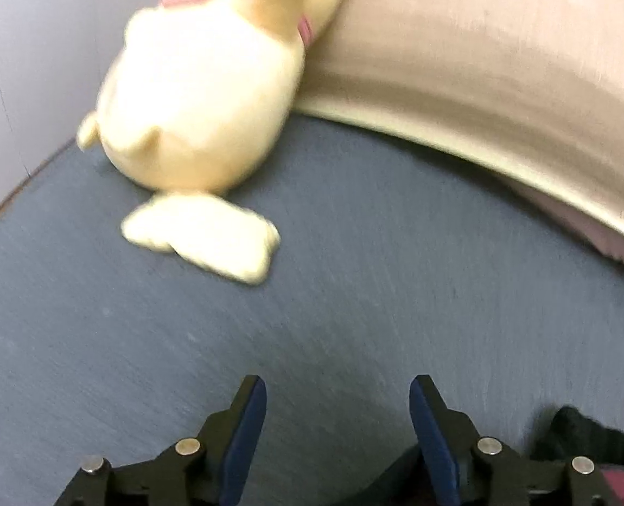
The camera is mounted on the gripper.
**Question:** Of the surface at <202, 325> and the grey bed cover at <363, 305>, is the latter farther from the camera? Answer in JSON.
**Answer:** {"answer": true}

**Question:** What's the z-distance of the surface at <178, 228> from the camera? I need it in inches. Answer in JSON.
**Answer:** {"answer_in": 8.3}

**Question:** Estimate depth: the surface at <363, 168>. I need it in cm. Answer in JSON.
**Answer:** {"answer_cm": 31.5}

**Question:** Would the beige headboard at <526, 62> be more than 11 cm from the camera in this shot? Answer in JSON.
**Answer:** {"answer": true}

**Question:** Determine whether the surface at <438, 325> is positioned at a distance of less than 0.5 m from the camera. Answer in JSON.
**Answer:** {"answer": true}

